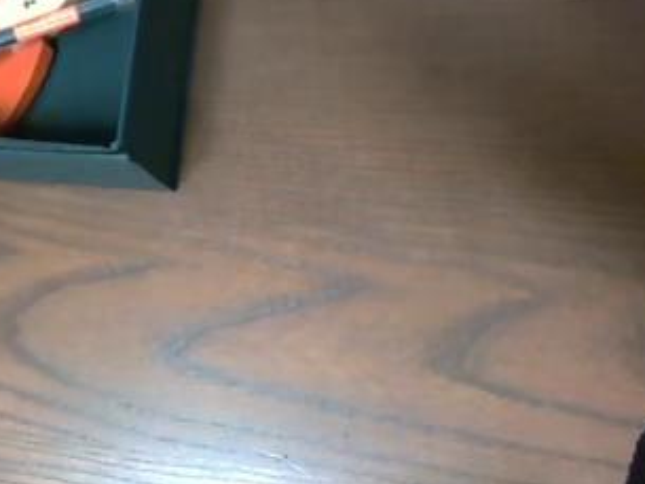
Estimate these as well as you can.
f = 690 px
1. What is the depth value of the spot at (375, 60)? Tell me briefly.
Along the camera's viewing axis, the spot at (375, 60) is 15 in out.
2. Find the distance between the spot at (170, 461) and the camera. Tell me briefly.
Seen from the camera, the spot at (170, 461) lies at a depth of 13 in.
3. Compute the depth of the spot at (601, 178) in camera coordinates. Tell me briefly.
Measured from the camera, the spot at (601, 178) is 14 in away.
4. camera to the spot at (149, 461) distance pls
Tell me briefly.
The range from the camera to the spot at (149, 461) is 13 in.
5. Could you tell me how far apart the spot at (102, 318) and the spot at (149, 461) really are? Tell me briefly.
Straight-line distance, the spot at (102, 318) to the spot at (149, 461): 3 in.
